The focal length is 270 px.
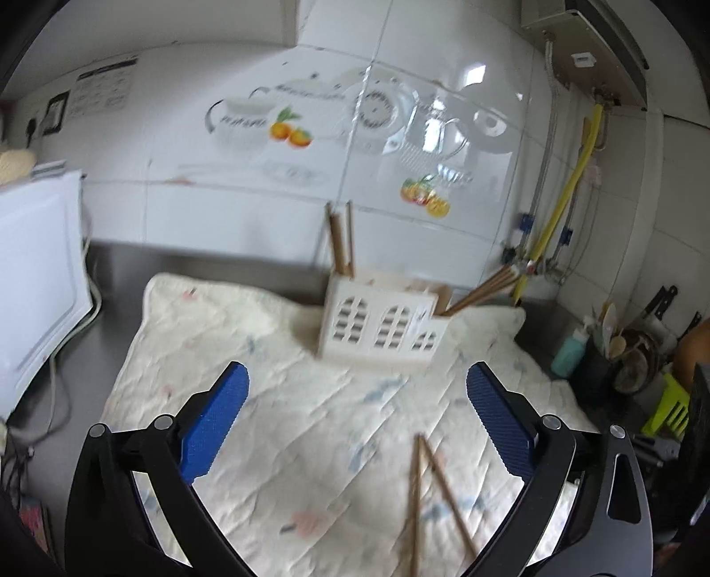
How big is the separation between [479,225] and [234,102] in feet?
1.59

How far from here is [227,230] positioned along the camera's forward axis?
0.40 m

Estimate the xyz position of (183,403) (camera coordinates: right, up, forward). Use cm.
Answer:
(-20.8, -13.8, 25.7)

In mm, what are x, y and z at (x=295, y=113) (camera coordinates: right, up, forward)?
(-93, 260, 343)

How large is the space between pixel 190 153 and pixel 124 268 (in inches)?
9.56

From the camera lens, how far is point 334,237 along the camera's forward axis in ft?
1.02

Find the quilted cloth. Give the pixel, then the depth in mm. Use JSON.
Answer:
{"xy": [266, 355], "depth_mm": 384}

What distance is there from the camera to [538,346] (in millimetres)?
629

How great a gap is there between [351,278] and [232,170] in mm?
247

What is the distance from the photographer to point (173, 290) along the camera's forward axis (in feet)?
1.22

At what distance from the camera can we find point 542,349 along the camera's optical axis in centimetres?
61.7

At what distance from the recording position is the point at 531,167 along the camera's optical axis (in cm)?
45.7

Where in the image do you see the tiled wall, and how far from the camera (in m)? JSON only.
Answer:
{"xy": [222, 200], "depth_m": 0.376}

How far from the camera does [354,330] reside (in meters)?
0.39

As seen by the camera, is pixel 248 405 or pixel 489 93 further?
pixel 489 93

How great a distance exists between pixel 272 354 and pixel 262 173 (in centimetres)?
27.5

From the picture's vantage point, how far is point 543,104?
0.40m

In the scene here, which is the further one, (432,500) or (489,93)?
(489,93)

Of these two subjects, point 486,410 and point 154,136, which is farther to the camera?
point 154,136
